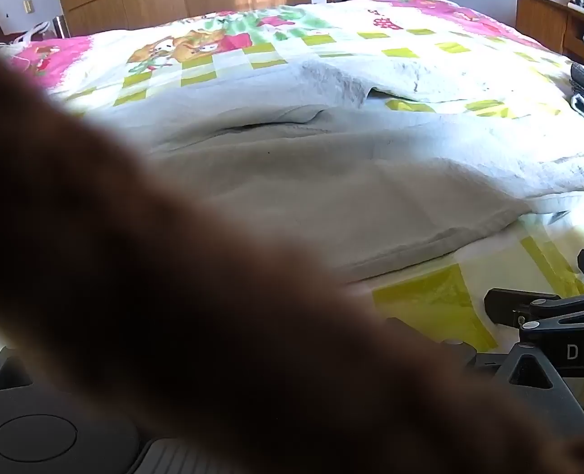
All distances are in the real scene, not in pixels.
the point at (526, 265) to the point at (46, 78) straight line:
105.5 cm
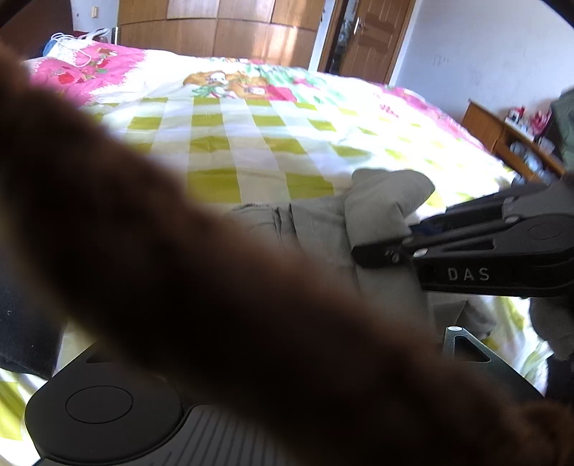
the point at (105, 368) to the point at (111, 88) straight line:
74.0 cm
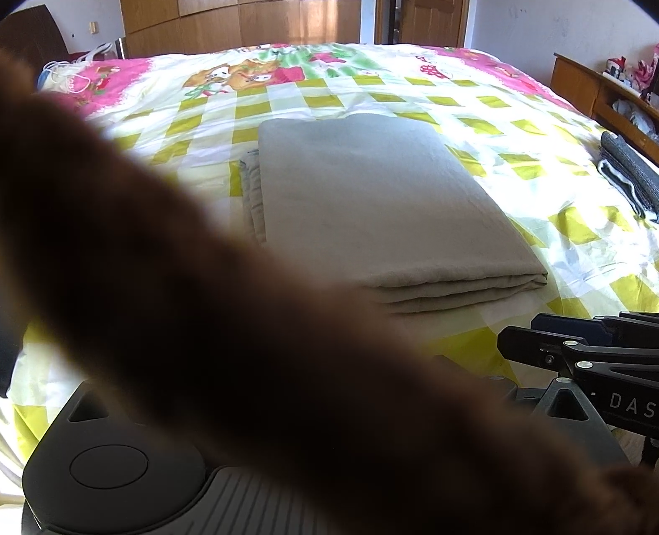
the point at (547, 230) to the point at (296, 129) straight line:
27.0 cm
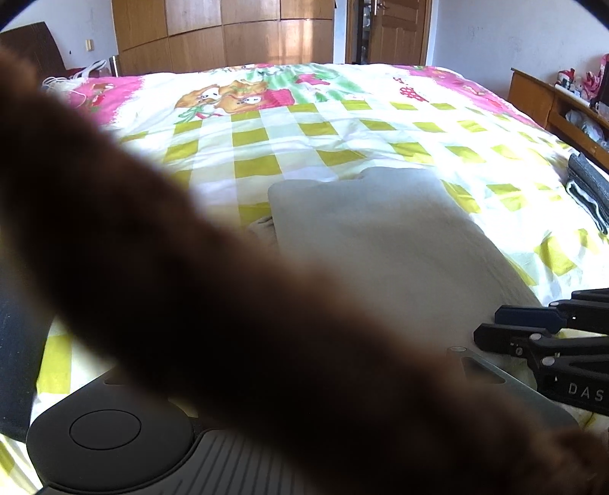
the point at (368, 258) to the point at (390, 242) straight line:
3.3 cm
